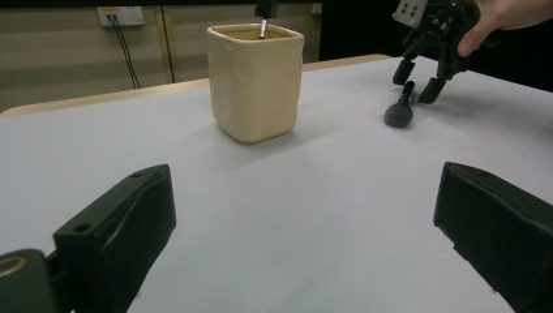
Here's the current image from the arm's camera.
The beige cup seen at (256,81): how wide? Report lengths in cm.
about 9.5 centimeters
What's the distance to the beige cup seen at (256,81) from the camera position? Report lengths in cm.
about 26.6 centimeters
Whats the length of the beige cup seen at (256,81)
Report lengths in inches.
about 5.4 inches
